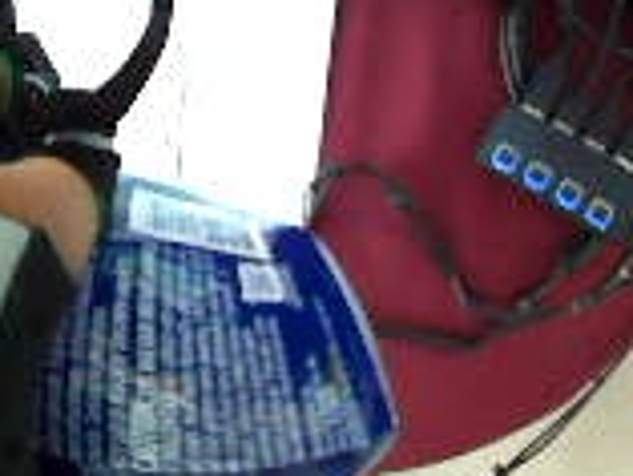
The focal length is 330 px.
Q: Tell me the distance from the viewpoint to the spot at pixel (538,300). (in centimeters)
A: Maybe 18.5 cm.
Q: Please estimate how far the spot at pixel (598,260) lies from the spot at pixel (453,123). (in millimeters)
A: About 146 mm apart.
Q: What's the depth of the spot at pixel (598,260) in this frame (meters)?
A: Estimated at 0.174 m.
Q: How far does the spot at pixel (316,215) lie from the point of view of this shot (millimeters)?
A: Depth: 205 mm.
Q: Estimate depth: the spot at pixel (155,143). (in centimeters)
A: I'd estimate 21.9 cm.
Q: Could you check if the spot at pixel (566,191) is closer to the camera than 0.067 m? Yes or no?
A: no
